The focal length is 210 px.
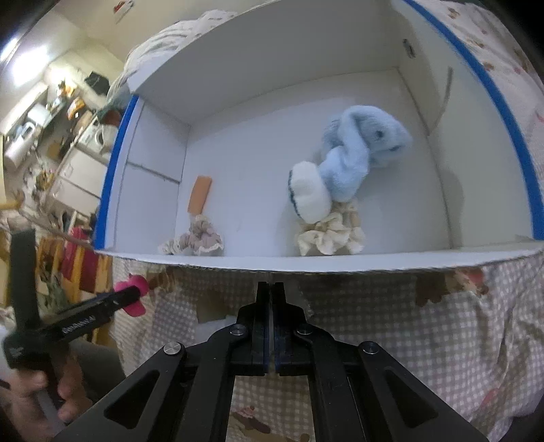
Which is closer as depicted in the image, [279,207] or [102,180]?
[279,207]

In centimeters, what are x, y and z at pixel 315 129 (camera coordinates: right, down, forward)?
(4.7, -11.3, 19.9)

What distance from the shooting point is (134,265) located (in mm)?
310

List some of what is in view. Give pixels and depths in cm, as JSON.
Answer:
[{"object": "duck", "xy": [140, 283], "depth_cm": 20.5}, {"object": "blue sock", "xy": [353, 159], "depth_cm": 12.2}]

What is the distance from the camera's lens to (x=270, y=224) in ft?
0.678

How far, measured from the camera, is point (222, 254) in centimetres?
22.7

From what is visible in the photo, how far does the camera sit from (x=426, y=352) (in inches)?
3.77

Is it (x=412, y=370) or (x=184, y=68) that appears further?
(x=184, y=68)

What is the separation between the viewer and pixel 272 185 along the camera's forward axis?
213mm

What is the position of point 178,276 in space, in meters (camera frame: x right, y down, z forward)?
(-0.116, 0.051, 0.243)

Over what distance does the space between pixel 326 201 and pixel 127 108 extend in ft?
0.927

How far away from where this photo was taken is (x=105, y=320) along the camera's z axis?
126 mm

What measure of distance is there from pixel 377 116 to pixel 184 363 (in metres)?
0.171

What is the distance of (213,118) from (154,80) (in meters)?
0.115

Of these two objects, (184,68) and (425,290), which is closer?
(425,290)

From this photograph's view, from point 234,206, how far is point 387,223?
0.160 m

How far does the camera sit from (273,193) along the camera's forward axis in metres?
0.211

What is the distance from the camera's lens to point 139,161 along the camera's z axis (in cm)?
22.2
